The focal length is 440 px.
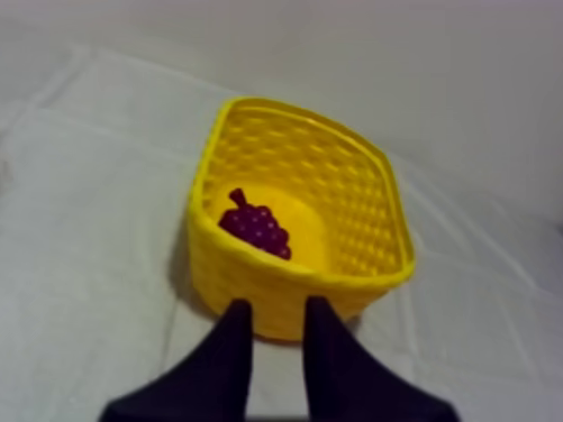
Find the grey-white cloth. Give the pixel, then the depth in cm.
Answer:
[73,281], 31.9 cm

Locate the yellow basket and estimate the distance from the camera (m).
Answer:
(361, 196), 0.429 m

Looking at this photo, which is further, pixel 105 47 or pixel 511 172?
pixel 511 172

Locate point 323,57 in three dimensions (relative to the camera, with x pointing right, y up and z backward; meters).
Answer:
(0.058, 0.217, -0.591)

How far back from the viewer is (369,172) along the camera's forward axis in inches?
16.84

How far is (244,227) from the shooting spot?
1.271 ft

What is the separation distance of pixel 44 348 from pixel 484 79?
2.116ft

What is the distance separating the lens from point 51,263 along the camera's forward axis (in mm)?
322

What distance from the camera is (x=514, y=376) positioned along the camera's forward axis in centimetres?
41.2

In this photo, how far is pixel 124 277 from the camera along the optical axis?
341 mm

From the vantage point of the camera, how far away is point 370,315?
409 millimetres

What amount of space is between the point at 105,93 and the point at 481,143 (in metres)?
0.566

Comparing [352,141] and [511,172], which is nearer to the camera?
[352,141]

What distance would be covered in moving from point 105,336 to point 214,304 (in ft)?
0.288

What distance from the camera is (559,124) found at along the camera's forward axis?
614 mm

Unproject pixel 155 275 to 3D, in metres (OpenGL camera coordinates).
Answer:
(-0.106, -0.054, -0.354)

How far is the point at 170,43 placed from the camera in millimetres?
587

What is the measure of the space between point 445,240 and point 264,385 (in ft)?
1.106

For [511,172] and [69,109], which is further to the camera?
[511,172]
